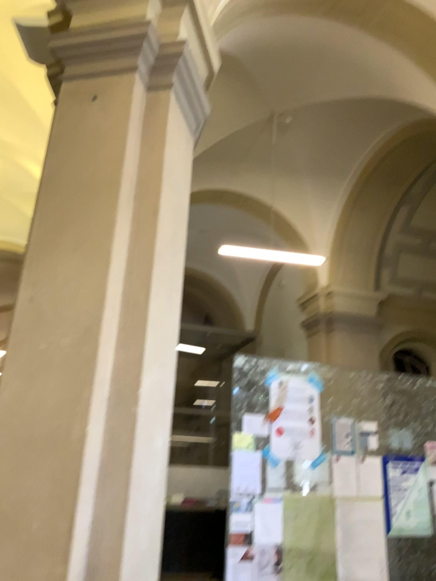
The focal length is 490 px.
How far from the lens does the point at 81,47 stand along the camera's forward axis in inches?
130

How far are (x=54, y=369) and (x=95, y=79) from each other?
6.45ft

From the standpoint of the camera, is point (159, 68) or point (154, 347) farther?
point (159, 68)

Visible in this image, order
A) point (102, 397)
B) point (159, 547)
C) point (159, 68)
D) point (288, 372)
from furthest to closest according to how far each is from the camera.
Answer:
point (288, 372), point (159, 68), point (159, 547), point (102, 397)

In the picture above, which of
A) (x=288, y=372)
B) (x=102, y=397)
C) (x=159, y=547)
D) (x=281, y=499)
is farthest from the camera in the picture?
(x=288, y=372)

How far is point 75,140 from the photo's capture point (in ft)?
10.2

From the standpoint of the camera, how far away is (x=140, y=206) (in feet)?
9.88

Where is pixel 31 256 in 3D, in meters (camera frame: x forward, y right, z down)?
(2.84, -1.09, -0.19)

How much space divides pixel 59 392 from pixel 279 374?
1923 mm

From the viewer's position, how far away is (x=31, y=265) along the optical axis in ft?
9.23

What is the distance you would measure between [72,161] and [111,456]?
1787 millimetres

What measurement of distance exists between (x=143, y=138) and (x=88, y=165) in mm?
412

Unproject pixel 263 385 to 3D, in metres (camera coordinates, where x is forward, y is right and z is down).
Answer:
(3.82, 0.35, 0.76)

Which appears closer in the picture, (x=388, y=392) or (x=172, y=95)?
(x=172, y=95)

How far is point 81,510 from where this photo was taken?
2.30m

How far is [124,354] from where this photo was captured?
273 centimetres

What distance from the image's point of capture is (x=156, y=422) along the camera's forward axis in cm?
283

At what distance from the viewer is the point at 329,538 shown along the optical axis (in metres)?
3.61

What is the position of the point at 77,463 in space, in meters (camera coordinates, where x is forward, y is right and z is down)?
(2.34, -0.68, 0.84)

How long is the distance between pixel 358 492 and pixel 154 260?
246 centimetres

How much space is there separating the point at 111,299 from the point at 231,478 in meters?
1.74

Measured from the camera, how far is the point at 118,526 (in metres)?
2.42

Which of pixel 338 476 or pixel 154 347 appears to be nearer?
pixel 154 347
